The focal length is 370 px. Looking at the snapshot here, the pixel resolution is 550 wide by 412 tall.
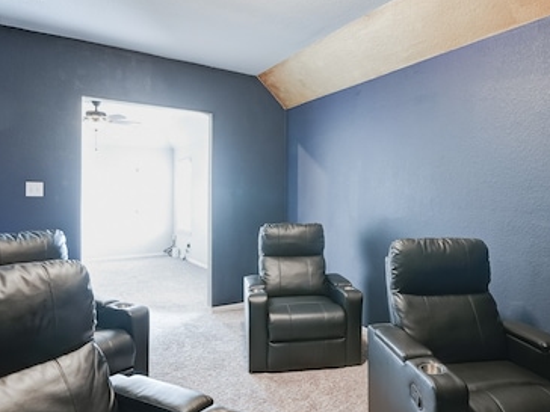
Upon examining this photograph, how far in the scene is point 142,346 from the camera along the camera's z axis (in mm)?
2489

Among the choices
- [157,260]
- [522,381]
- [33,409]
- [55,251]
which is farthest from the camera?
[157,260]

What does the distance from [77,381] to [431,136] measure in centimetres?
277

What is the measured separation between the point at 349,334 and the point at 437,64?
88.4 inches

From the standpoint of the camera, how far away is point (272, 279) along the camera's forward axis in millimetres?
3288

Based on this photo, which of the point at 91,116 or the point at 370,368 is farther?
the point at 91,116

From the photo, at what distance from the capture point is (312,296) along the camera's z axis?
3.26 metres

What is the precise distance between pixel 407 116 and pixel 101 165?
647 cm

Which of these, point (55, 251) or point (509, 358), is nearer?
point (509, 358)

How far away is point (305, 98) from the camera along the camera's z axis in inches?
171

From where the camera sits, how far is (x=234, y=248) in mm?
4497

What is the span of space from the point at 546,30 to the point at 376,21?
1.18 m

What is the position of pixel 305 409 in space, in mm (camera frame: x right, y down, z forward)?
(206, 1258, 2353)

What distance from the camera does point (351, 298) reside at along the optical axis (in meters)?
2.89

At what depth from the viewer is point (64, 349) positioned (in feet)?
4.58

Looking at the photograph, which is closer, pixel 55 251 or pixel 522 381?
pixel 522 381

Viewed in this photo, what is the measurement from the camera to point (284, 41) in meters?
3.44

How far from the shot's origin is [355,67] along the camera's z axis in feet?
11.4

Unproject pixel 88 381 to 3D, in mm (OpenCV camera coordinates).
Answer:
(-642, 609, 1380)

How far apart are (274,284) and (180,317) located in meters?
1.42

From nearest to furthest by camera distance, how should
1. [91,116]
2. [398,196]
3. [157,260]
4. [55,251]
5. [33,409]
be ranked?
[33,409], [55,251], [398,196], [91,116], [157,260]

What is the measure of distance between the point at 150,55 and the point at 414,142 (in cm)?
280

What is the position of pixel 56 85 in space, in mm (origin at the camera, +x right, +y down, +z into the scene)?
(-1989, -1123, 3559)
